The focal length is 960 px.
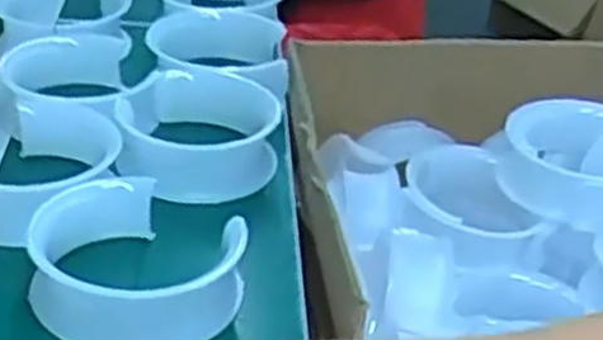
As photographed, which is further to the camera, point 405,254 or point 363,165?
point 363,165

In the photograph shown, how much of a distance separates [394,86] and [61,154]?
0.36 metres

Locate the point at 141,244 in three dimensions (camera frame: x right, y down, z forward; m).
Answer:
(-0.120, 0.055, 0.708)

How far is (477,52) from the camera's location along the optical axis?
97.8 cm

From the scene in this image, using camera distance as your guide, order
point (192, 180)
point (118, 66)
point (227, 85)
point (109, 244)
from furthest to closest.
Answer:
point (118, 66)
point (227, 85)
point (192, 180)
point (109, 244)

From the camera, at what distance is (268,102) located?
86.0cm

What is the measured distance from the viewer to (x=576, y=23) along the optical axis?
8.072 feet

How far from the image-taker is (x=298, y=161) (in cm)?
83.3

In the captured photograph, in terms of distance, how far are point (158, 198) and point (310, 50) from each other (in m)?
0.26

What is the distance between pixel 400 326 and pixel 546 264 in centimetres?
20.8

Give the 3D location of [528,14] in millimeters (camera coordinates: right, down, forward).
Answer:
(553, -380, 2529)

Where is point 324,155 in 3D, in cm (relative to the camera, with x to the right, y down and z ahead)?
(2.1, -1.4, 95.6)

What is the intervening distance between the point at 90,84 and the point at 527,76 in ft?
1.43

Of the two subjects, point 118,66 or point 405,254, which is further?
point 118,66

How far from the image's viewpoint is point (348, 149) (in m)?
0.96

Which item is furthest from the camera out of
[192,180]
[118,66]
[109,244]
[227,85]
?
[118,66]

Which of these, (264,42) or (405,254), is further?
(264,42)

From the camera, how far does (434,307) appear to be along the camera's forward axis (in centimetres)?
77.5

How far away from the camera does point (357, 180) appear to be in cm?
95.7

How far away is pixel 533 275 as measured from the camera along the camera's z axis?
902 mm

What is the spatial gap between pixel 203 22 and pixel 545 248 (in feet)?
1.27

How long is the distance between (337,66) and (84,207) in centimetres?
38.1

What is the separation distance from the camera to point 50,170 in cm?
80.9
